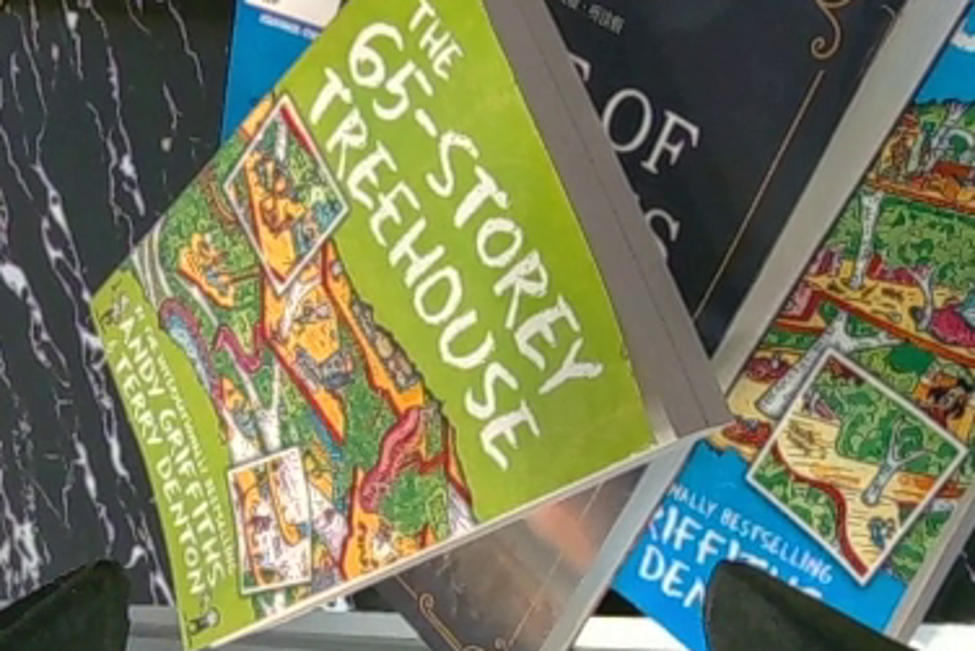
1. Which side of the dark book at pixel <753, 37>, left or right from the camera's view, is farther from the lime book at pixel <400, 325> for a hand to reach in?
right
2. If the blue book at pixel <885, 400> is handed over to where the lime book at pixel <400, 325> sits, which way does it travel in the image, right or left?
left
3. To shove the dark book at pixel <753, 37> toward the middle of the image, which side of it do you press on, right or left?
right
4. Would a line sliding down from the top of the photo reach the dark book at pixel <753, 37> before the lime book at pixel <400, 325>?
yes
